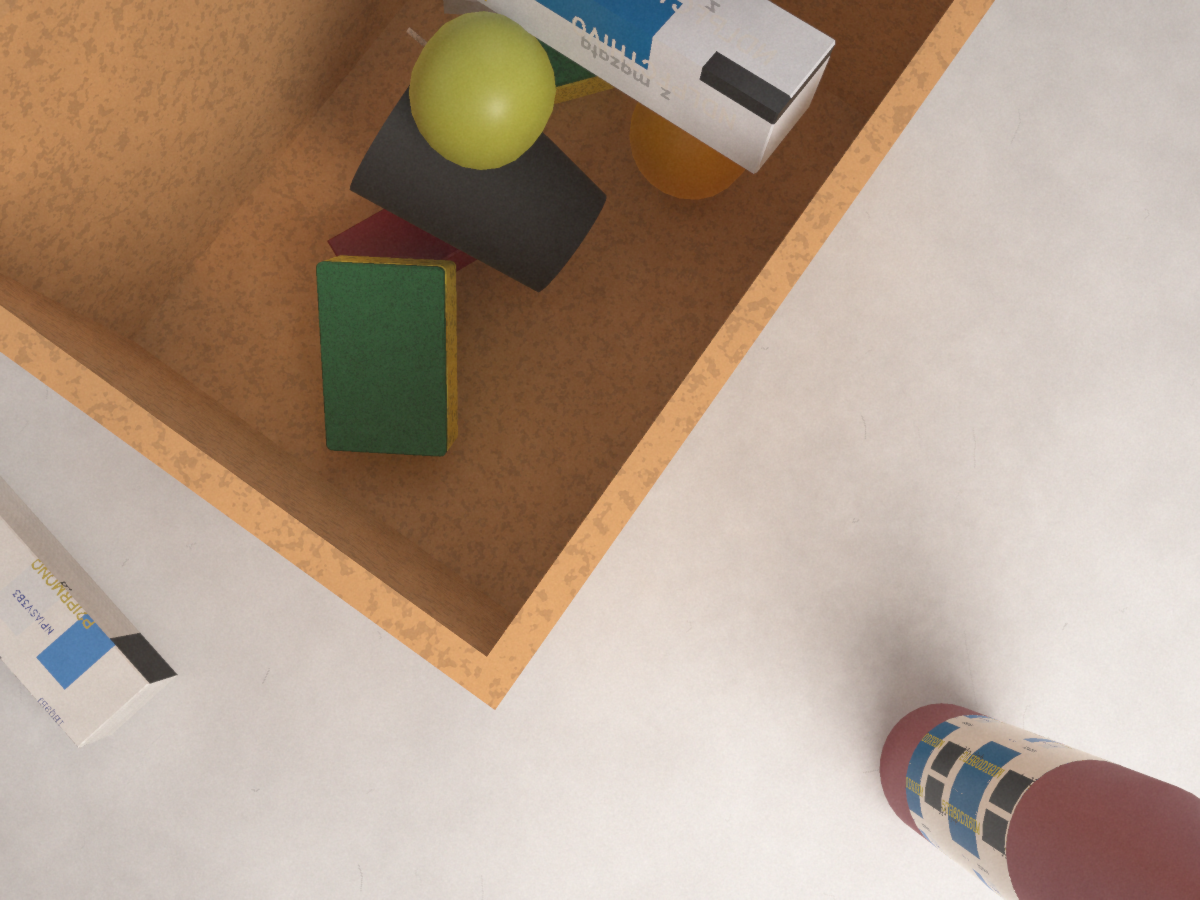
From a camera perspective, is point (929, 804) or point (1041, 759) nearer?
point (1041, 759)

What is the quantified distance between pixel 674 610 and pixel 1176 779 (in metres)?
0.311

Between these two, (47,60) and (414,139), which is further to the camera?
(414,139)

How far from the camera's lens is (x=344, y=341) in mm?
484

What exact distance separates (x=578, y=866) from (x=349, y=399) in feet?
0.951

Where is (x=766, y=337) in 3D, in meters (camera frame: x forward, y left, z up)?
(0.556, -0.101, 0.068)

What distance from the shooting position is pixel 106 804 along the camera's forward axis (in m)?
0.508

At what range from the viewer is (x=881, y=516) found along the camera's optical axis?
54.7 centimetres

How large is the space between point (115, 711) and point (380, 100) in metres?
0.378

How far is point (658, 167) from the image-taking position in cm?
50.9

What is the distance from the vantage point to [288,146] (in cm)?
55.1

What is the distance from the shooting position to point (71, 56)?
36.7 cm

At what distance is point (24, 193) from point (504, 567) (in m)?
0.295

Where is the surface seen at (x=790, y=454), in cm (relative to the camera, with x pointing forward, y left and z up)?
(54.9, -11.4, -0.3)

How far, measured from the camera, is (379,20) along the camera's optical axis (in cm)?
55.3

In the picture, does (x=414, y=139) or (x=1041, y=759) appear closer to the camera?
(x=1041, y=759)

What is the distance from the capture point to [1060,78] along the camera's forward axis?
585mm
